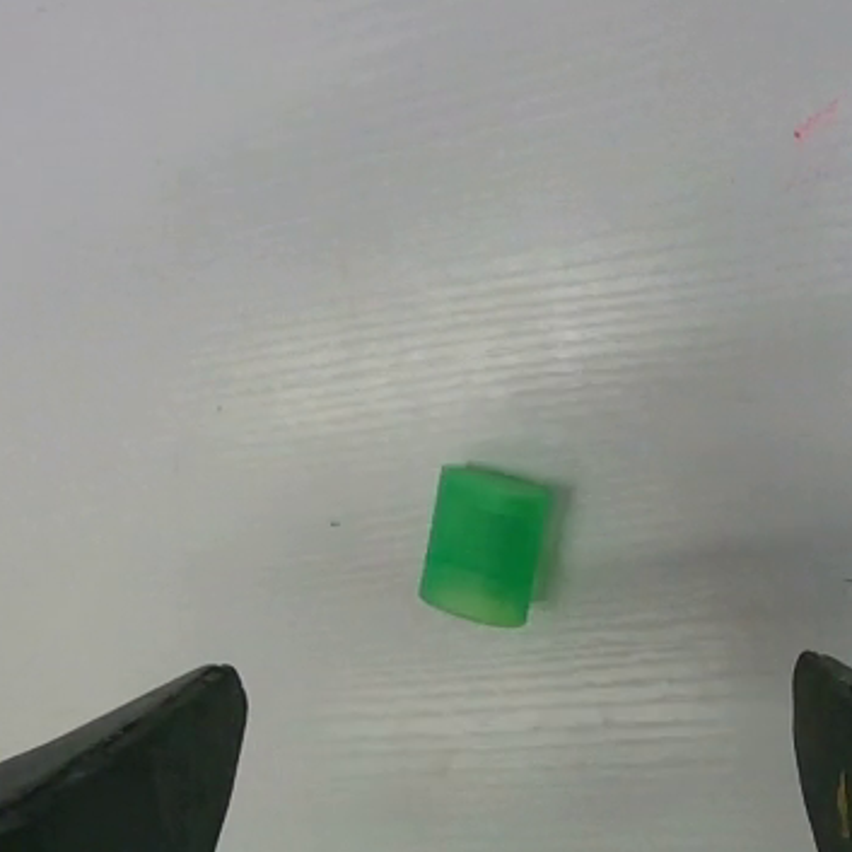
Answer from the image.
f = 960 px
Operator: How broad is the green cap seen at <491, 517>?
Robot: 1.0 in
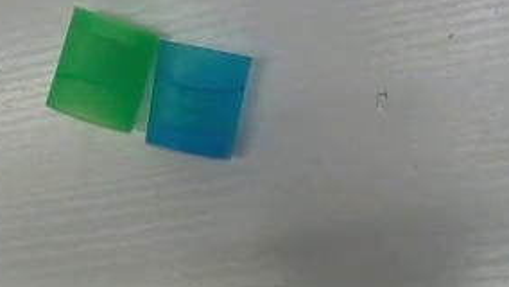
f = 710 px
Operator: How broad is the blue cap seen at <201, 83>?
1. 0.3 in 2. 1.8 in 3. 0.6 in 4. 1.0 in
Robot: 4
